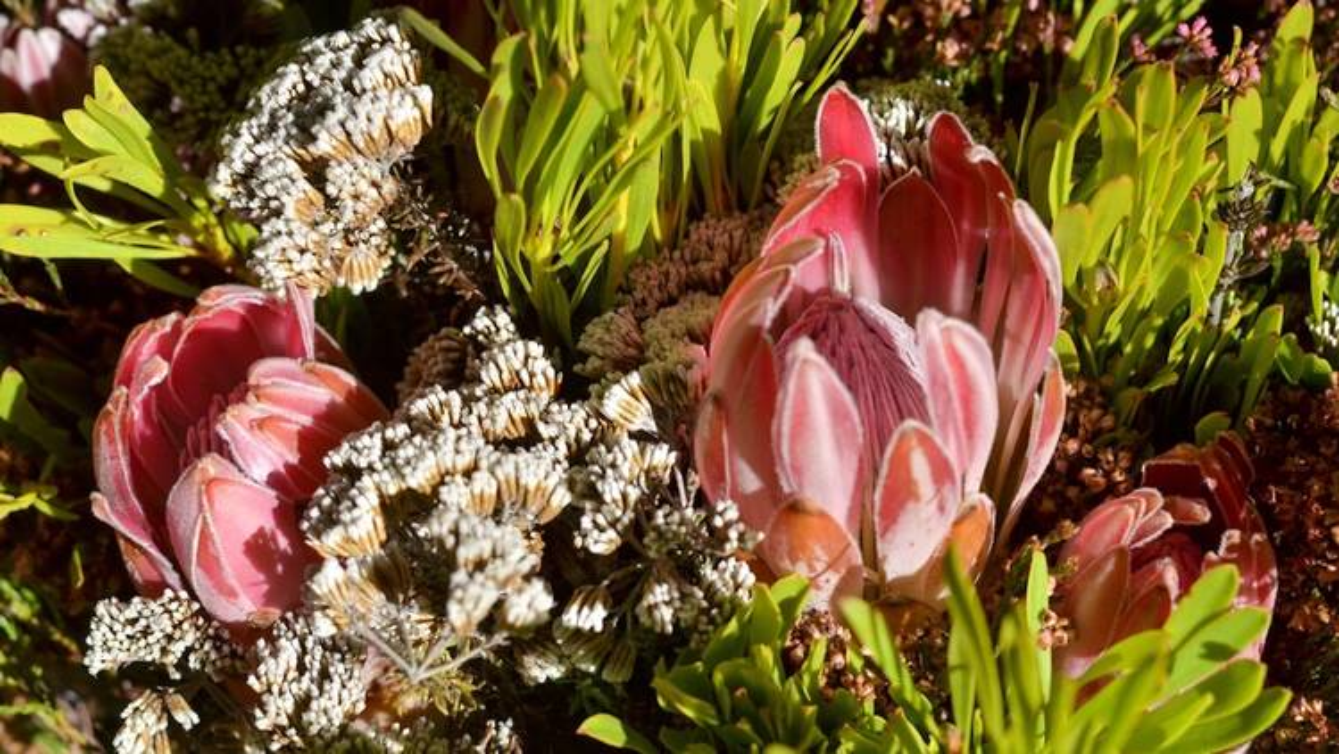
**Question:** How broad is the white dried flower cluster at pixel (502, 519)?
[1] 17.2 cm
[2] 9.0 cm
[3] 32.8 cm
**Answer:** 2

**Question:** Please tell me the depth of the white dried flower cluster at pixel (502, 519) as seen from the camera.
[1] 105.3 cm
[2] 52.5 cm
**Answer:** 2

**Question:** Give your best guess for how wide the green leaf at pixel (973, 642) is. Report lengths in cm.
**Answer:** 0.8 cm

